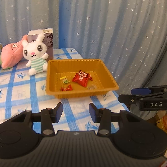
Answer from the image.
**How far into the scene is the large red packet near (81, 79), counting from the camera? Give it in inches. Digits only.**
16.6

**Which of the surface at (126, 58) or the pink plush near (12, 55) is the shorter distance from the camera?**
pink plush near (12, 55)

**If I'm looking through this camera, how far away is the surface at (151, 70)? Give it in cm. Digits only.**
95.5

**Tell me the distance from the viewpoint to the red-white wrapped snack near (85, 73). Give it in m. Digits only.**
0.469

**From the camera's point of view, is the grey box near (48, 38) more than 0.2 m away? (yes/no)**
Yes

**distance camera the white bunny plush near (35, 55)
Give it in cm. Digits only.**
38.7

